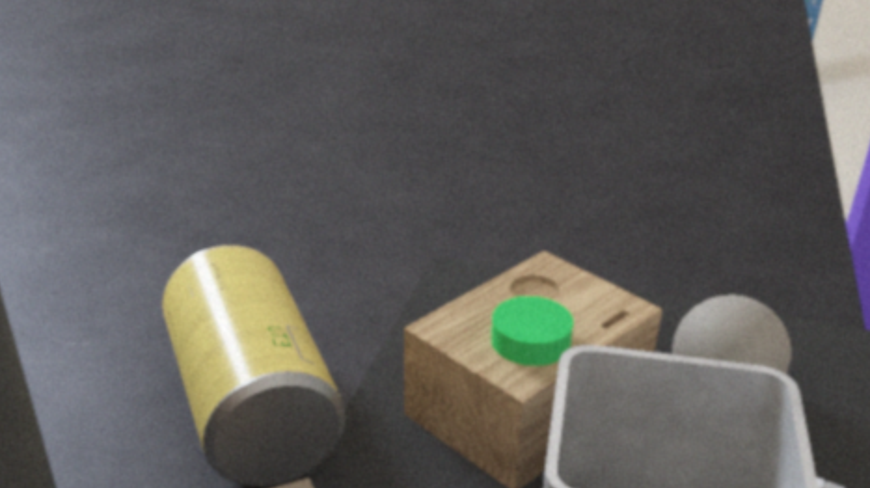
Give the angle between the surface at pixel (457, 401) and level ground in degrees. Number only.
90

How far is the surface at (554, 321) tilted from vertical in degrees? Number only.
90

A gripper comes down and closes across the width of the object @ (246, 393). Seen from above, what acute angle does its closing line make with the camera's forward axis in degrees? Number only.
68

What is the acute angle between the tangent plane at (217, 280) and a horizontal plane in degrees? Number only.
11

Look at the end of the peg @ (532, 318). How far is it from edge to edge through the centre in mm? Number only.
38

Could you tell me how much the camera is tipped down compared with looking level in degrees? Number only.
31

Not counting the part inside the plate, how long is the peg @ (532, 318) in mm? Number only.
13

